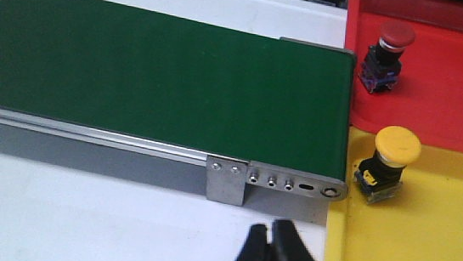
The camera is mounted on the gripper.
After a pan to centre the red button at <397, 33> that stops halfway, on which side of centre does the red button at <397, 33> remain, right or left?
right
Which of the yellow button at <397, 144> or the red button at <397, 33> leaves more empty space between itself and the top of the image?
the yellow button
